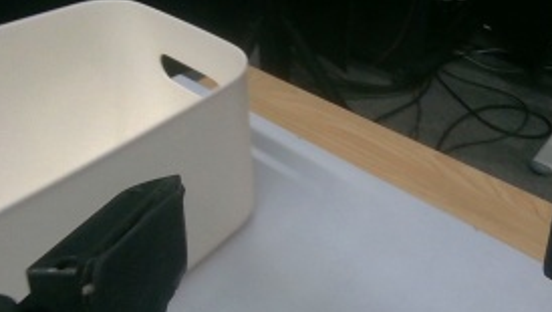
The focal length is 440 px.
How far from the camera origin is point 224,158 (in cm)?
30.4

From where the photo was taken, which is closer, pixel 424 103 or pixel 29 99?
pixel 29 99

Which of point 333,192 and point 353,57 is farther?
point 353,57

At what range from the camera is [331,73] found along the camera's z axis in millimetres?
1634

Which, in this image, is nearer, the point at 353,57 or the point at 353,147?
the point at 353,147

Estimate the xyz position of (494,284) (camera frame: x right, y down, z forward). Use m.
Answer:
(0.169, 0.100, 0.319)

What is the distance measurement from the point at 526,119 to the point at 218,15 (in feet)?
3.79

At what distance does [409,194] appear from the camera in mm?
427

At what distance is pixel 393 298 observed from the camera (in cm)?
31.7

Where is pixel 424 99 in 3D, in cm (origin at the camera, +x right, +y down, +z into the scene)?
(57.1, -21.7, 164.6)

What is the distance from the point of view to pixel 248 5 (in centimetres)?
159.0

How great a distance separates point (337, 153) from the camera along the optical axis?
1.575ft

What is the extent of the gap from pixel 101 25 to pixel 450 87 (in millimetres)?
1569

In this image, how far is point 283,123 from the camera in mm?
527

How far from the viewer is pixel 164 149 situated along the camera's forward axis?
25.7 cm

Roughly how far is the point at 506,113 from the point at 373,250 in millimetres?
1446

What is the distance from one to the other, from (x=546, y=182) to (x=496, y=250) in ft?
3.74

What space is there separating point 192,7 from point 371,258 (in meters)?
1.29

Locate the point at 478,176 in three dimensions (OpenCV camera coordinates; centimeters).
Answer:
(21.4, 2.1, 44.1)

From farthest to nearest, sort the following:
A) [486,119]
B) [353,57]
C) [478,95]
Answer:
[353,57], [478,95], [486,119]

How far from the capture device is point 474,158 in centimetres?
138.0

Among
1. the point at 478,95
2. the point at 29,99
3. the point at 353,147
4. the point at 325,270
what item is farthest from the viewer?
the point at 478,95

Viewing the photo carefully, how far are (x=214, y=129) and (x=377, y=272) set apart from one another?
0.17 m
